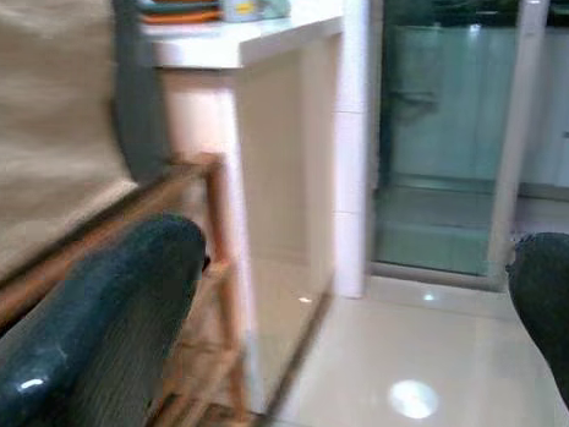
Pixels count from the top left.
[request] Could you estimate how far the point at 263,290 is from the camera, in inches?
[reply] The depth is 34.0 inches.
[request] Could you estimate how far the point at 1,125 is from the camera, in inches?
[reply] The depth is 15.6 inches.
[request] Could you estimate how far the point at 236,390 is from the camera, in inches?
[reply] The depth is 34.1 inches.
[request] Could you estimate how far the point at 510,49 is from the camera, in inches?
[reply] The depth is 43.2 inches.
[request] Could you estimate how far the point at 86,311 is from the camera, in inches?
[reply] The depth is 2.6 inches.
[request] Could you estimate how far the point at 67,130 is from the camera, in inches?
[reply] The depth is 18.1 inches.
